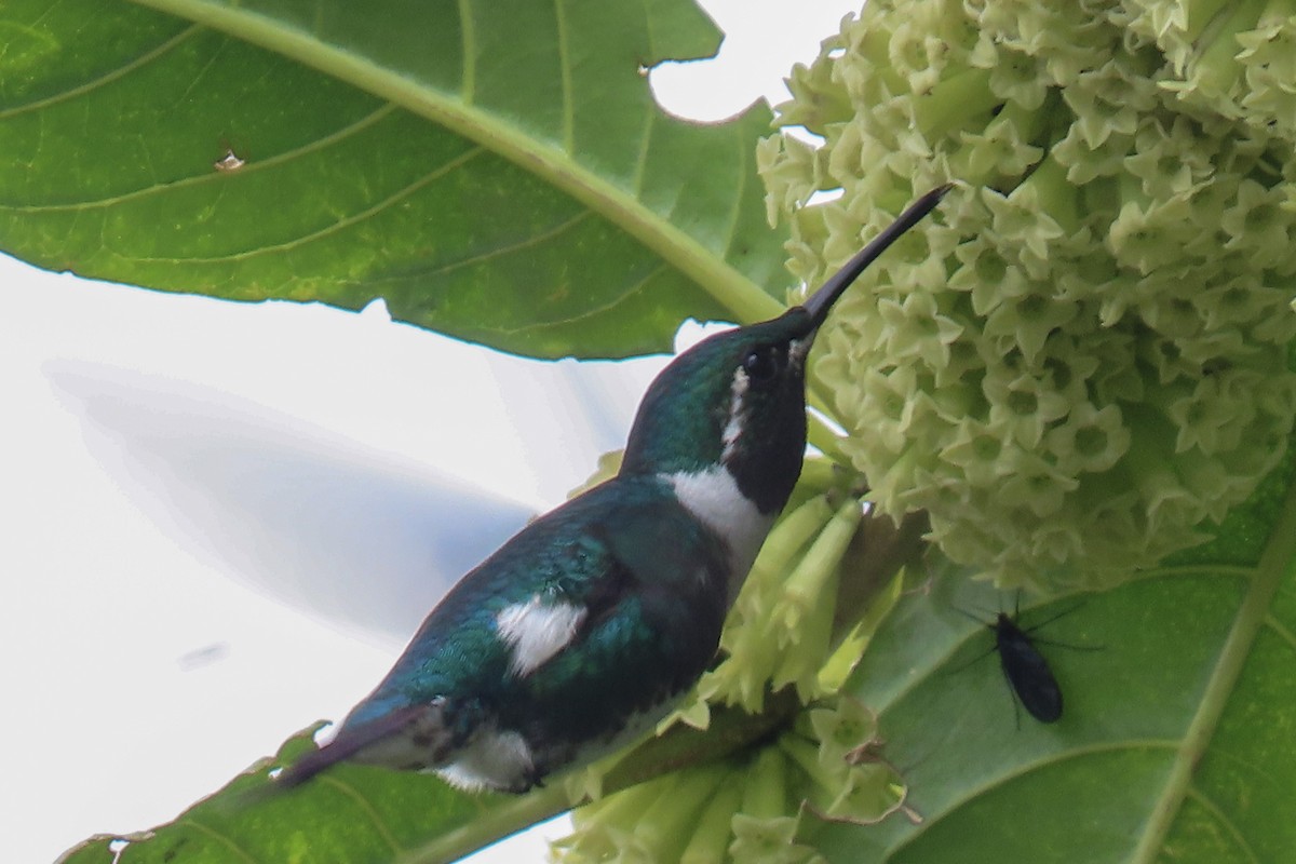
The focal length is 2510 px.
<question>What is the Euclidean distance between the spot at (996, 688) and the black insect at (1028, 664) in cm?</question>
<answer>0.6 centimeters.</answer>
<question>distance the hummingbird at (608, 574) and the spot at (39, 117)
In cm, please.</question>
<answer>8.2 centimeters.</answer>
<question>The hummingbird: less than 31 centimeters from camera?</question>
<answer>Yep.</answer>
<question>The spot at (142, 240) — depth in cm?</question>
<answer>24.4 centimeters.</answer>
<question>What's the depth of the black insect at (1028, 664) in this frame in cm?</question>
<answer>21.1 centimeters.</answer>
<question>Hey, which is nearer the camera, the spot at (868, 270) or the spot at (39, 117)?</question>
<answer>The spot at (868, 270).</answer>
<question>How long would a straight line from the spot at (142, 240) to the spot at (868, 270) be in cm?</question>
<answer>8.7 centimeters.</answer>
